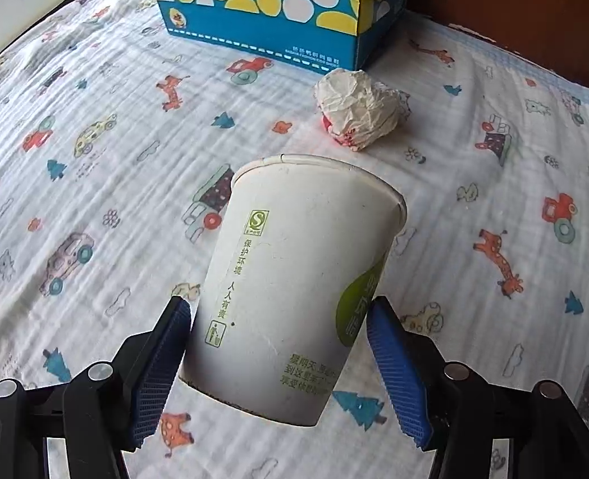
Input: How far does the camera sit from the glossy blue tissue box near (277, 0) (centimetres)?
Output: Somewhere near 21.3 centimetres.
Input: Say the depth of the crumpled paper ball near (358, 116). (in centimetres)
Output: I'd estimate 20.7 centimetres.
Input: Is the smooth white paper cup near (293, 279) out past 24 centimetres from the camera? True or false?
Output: False.
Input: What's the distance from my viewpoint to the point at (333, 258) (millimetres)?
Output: Somewhere near 105 millimetres.
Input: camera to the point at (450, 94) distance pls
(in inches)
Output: The camera is 10.1 inches from the point at (450, 94).
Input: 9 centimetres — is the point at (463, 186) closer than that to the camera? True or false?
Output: False.
